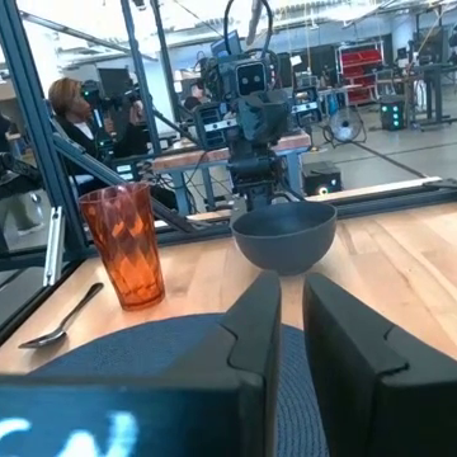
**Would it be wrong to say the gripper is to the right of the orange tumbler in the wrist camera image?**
no

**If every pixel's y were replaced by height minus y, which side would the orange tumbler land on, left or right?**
left

